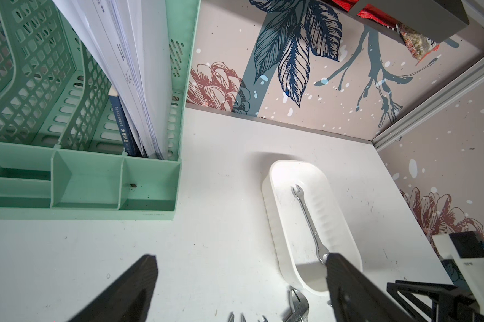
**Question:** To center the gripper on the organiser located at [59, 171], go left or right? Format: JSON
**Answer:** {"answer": "left"}

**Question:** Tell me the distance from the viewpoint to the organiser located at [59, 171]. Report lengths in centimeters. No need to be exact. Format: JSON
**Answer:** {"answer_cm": 26}

